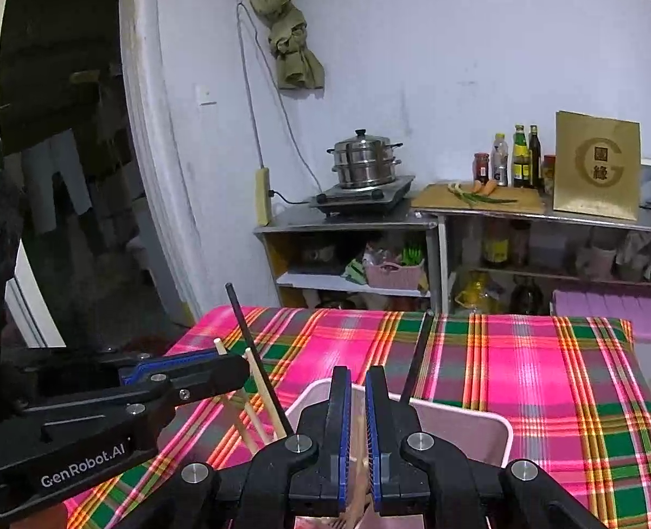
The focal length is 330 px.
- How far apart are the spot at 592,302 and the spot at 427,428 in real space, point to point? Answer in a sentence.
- The real-world distance between the spot at 592,302 and the spot at 427,428 is approximately 122.5 cm.
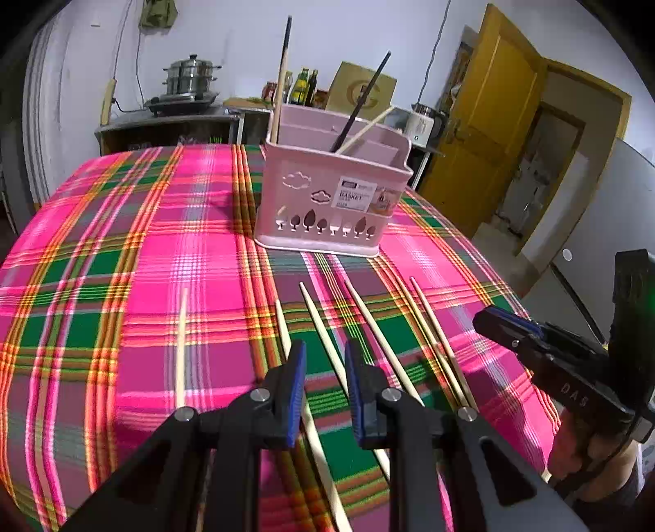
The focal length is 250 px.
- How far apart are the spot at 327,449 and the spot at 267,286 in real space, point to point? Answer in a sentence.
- The real-world distance between the spot at 327,449 and the spot at 267,286 is approximately 14.2 cm.
